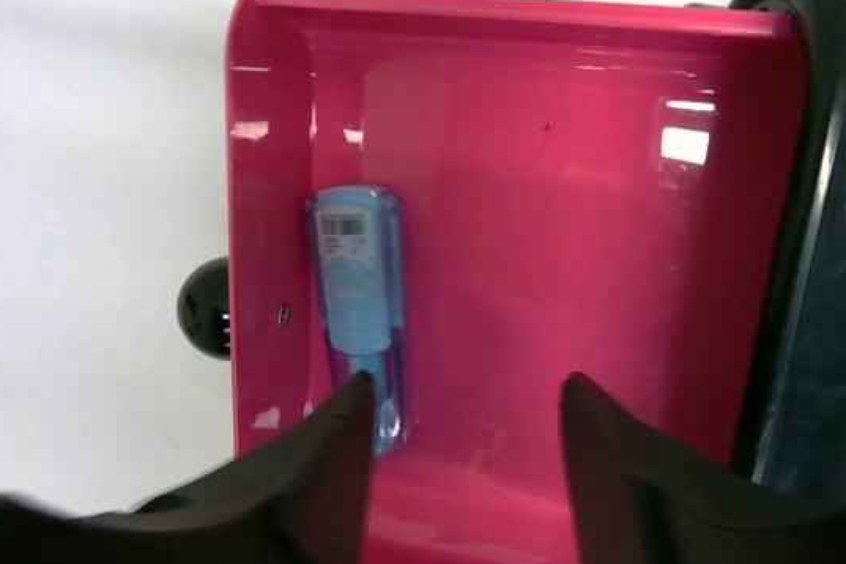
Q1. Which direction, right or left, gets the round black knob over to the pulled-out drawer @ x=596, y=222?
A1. right

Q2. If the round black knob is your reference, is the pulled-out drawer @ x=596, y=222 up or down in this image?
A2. up

